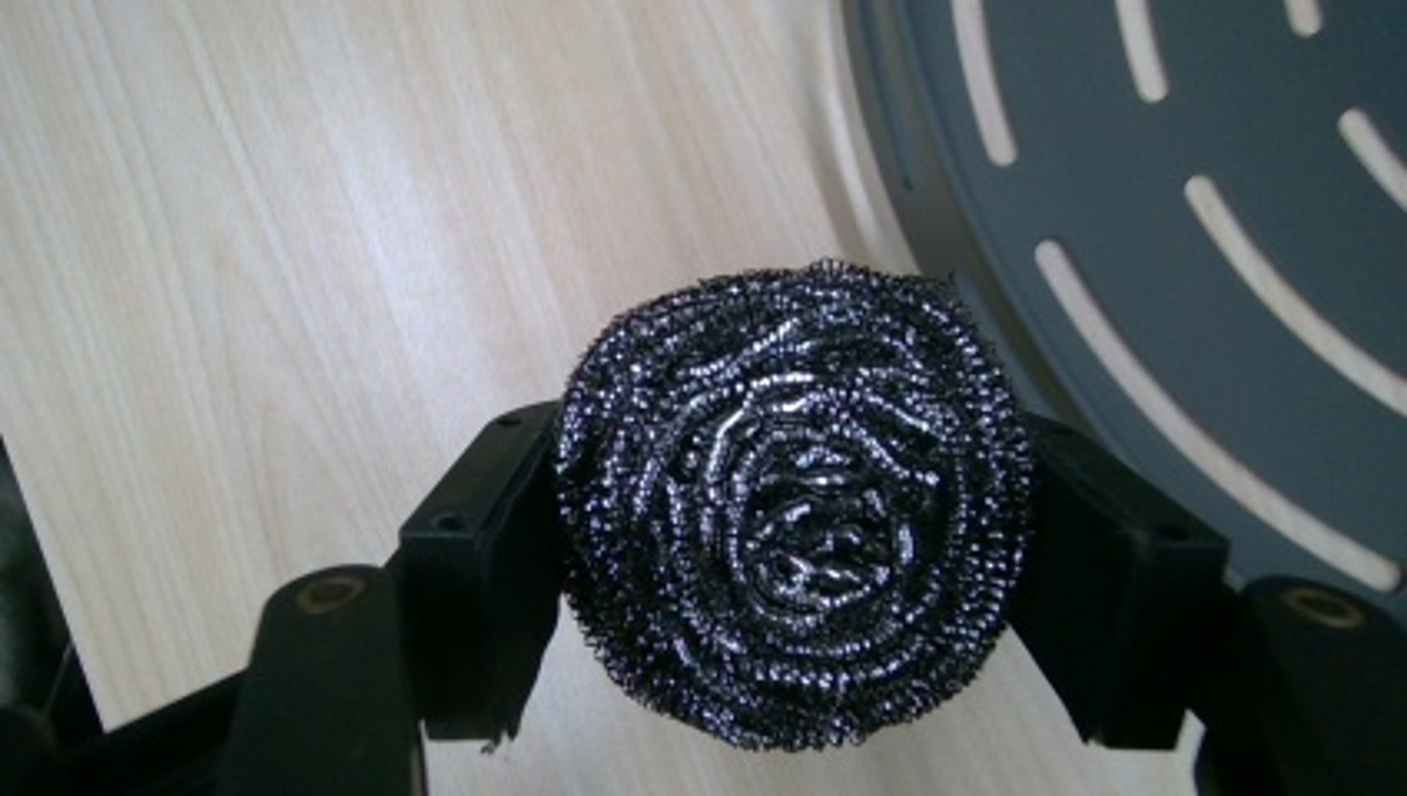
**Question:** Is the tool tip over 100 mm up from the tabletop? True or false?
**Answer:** false

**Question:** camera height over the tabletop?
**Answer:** 181 mm

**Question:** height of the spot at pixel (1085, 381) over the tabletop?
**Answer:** 0 mm

